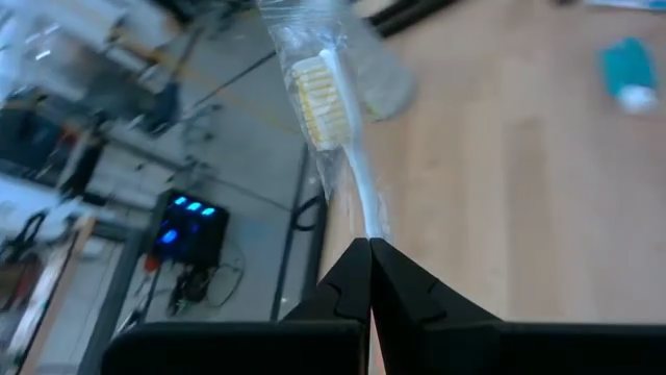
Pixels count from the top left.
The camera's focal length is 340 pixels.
Depth reading at the wrapped pale toothbrush near <332, 119>?
I'd estimate 0.13 m.
I want to know how far point <17, 214> is from the camera.
Looks like 2.69 m.
Identify whichever of point <490, 211> and point <126, 166> lies farther from the camera.
Point <126, 166> is farther.
